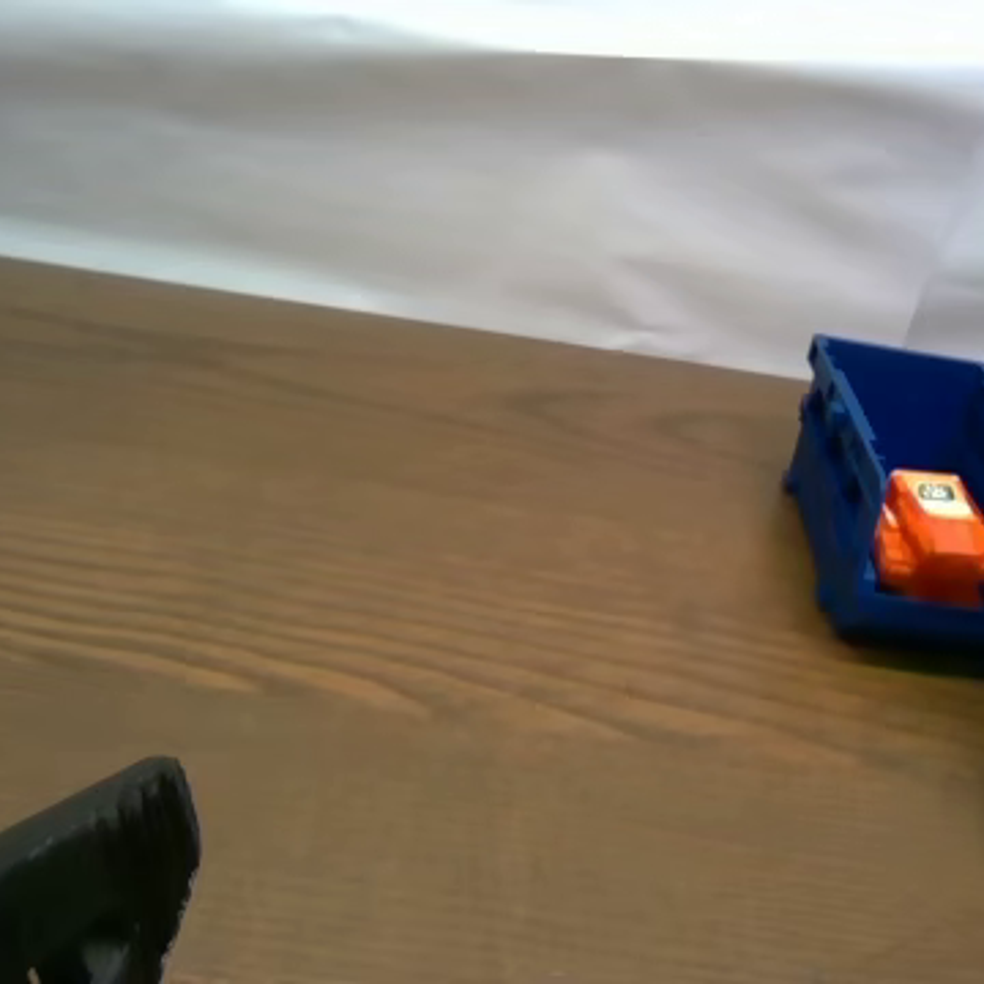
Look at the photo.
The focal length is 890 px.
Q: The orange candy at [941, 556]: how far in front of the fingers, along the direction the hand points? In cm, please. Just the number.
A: 27
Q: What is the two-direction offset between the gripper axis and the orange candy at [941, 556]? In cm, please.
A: right 13, down 12
